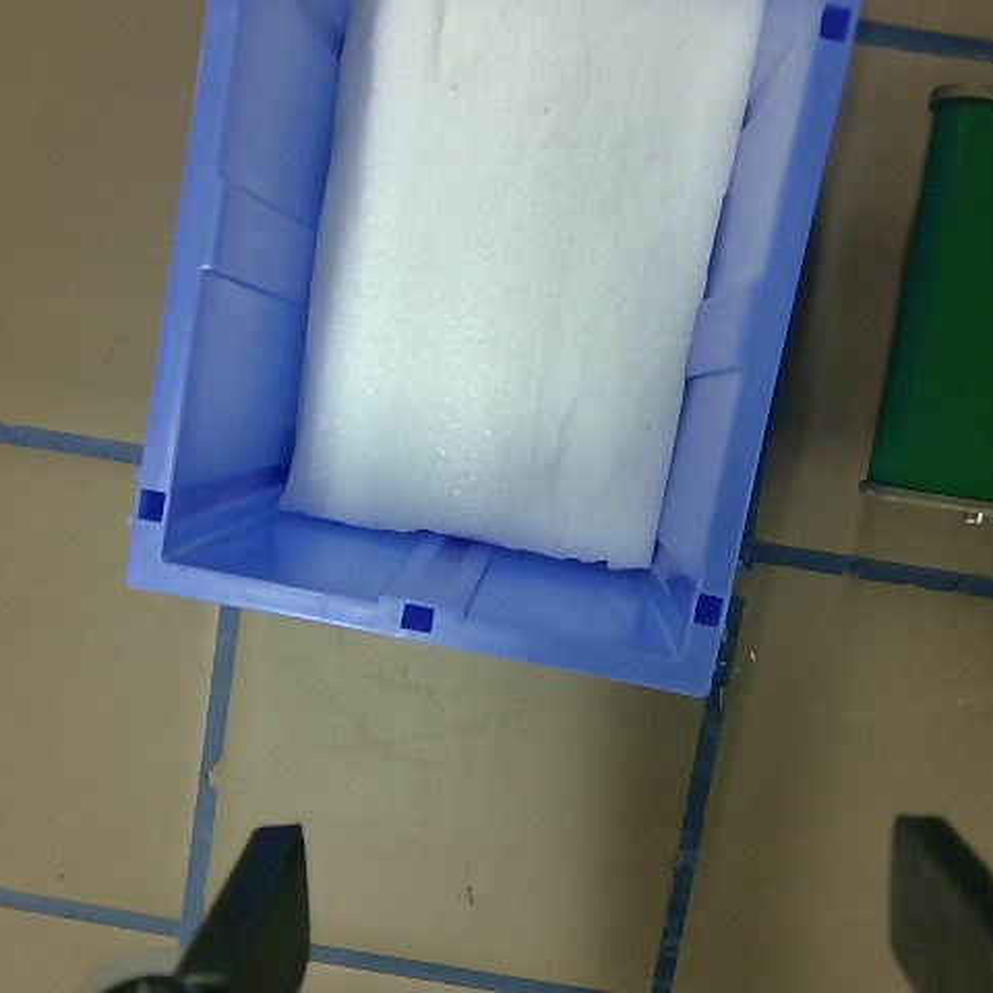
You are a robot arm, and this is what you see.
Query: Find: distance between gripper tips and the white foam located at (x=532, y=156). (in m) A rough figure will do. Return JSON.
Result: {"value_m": 0.32}
